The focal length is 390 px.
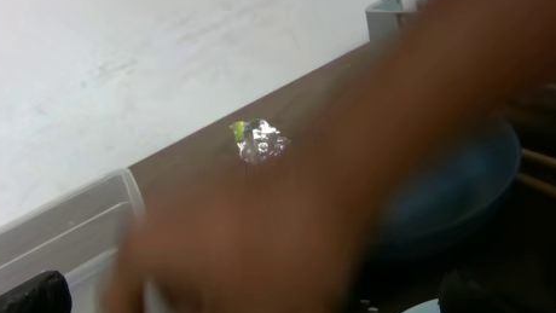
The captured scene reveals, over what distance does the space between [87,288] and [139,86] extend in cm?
30.4

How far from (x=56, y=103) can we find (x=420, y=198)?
0.478 metres

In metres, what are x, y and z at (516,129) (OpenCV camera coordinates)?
(0.229, -0.026, 0.388)

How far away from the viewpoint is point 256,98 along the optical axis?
2.181ft

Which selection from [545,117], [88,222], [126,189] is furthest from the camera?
[545,117]

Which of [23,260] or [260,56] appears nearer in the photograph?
[23,260]

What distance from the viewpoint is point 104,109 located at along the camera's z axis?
557 mm

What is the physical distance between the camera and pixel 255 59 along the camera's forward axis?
641 mm

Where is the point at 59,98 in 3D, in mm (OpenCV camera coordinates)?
(-303, -80, 525)

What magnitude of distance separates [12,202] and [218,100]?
336 millimetres

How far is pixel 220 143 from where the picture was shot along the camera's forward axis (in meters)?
0.572

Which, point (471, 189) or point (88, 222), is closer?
point (471, 189)

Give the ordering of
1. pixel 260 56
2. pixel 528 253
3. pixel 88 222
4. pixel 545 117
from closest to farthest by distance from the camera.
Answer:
pixel 528 253 → pixel 88 222 → pixel 545 117 → pixel 260 56

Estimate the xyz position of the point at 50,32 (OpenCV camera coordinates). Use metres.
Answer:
(-0.300, -0.164, 0.495)

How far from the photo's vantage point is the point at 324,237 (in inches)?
5.64

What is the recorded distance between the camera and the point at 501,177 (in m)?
0.305

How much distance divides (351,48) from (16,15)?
0.525 m

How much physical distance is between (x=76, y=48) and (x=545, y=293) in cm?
56.2

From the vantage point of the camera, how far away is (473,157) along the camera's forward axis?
0.352m

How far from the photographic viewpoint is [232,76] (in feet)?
2.075

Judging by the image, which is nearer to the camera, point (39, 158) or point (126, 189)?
point (126, 189)

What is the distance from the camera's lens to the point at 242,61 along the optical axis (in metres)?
0.631

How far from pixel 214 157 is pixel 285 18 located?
270 mm
